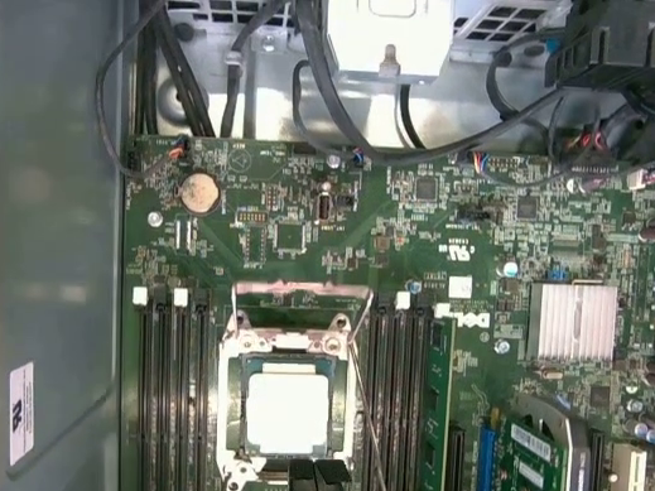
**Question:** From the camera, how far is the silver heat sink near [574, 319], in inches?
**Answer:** Approximately 10.8in.

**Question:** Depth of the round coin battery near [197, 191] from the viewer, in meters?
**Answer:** Approximately 0.263m.

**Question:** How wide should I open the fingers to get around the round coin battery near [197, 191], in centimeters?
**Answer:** Approximately 2.1cm.

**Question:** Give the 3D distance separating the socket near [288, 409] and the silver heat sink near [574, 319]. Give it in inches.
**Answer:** Approximately 6.5in.

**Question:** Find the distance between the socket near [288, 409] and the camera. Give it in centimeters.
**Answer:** Approximately 27.2cm.

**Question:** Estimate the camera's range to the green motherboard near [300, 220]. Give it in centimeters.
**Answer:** Approximately 27.3cm.

